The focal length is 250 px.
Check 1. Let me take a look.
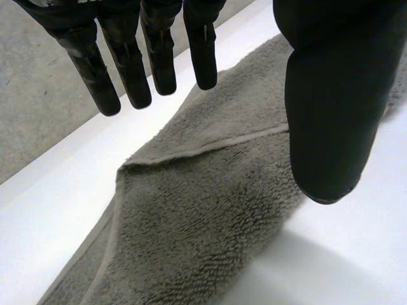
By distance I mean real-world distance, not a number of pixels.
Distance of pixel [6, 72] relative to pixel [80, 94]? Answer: 0.139 meters
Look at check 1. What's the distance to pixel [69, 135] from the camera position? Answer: 0.578 meters
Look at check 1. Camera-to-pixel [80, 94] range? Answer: 0.584 meters
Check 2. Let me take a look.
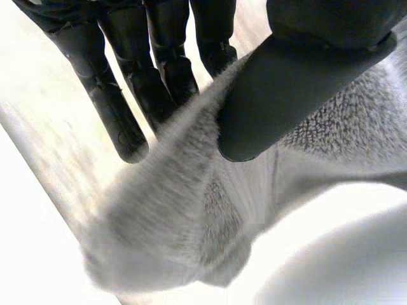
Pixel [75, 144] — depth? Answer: 0.565 meters
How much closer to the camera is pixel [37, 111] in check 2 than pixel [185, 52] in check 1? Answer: 0.149 meters
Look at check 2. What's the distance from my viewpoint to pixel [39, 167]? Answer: 0.562 meters
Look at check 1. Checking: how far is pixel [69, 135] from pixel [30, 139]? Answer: 0.076 meters
